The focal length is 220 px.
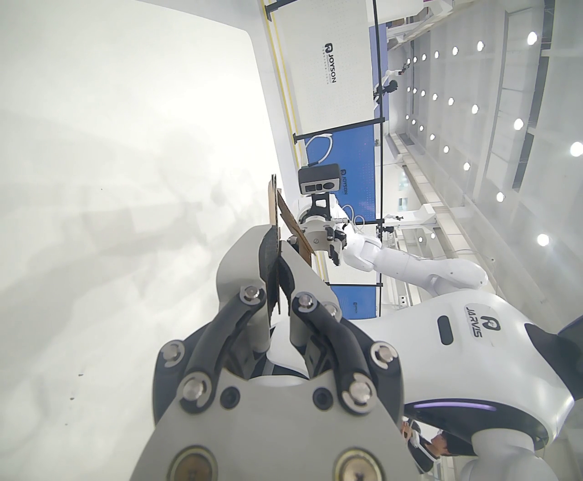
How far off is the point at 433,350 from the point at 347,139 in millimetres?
3036

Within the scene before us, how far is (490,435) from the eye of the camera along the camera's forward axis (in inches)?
12.56

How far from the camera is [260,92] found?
0.66 metres

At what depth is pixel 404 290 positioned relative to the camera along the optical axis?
4291 millimetres

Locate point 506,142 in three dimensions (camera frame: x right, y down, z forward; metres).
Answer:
(4.432, -1.986, 3.865)

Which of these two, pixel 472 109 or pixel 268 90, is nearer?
pixel 268 90

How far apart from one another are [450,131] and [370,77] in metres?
4.43

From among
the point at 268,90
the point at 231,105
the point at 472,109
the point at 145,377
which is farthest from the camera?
the point at 472,109

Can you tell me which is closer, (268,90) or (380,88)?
(268,90)

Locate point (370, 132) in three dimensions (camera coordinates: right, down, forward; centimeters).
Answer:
(119.8, -145.5, 277.2)

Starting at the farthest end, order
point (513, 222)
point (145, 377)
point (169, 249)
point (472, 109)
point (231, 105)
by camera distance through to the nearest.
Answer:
point (472, 109) > point (513, 222) > point (231, 105) > point (169, 249) > point (145, 377)

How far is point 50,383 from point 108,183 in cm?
20.6

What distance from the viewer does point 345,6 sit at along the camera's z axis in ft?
6.90

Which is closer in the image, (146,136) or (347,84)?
(146,136)

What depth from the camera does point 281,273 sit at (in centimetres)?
11.6

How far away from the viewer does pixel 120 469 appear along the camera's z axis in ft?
0.72

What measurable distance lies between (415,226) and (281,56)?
516.6 centimetres

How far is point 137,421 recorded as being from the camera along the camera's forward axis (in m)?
0.25

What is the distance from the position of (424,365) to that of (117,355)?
512mm

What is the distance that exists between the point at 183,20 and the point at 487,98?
6177 millimetres

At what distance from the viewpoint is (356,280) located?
4.29m

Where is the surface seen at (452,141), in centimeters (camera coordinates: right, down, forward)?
(442.2, -261.0, 528.3)

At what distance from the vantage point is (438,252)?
17.740ft
